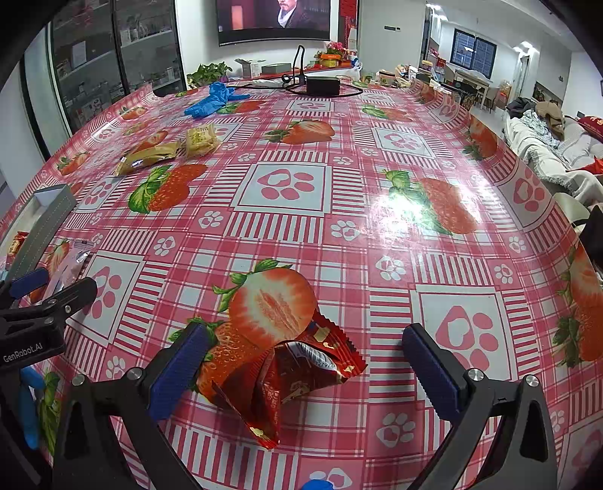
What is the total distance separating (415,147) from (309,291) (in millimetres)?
230

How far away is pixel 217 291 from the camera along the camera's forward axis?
12.6cm

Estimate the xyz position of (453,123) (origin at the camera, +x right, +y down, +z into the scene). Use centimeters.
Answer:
(23.4, -20.9, 26.3)

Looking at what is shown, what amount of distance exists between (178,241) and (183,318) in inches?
2.40

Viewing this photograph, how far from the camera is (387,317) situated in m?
0.117

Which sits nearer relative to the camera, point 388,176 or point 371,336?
point 371,336

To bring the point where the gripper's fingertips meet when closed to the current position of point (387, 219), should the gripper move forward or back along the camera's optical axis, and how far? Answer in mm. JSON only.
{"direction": "forward", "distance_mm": 31}

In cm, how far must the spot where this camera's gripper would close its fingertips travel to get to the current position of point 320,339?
3.3

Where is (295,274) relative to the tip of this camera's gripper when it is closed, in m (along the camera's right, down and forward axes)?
(-0.006, -0.027, 0.004)

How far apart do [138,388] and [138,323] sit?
73 millimetres

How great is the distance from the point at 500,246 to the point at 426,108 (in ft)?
1.115

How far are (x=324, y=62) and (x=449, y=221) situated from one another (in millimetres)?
3302

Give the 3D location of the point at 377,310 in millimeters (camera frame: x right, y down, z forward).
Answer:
(40, 28, 120)

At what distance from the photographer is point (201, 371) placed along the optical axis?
99 millimetres

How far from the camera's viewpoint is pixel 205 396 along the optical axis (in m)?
0.091

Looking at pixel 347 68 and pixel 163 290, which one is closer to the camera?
pixel 163 290

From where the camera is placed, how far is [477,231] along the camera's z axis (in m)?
0.152

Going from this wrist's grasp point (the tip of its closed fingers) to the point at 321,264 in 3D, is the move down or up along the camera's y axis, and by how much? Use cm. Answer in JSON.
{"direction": "up", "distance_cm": 3.3}

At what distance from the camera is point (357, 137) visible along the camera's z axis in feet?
0.806

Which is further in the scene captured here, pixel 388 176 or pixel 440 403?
pixel 388 176

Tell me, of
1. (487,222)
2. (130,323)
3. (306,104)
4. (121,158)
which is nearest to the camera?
(130,323)

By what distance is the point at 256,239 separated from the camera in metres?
0.149

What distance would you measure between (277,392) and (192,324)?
53 mm

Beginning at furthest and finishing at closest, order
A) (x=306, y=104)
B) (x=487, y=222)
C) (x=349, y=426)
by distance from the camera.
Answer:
(x=306, y=104), (x=487, y=222), (x=349, y=426)

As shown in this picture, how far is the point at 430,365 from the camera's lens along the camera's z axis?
75 mm

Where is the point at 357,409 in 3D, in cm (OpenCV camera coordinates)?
(2.5, 7.0, 8.9)

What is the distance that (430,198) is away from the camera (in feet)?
0.578
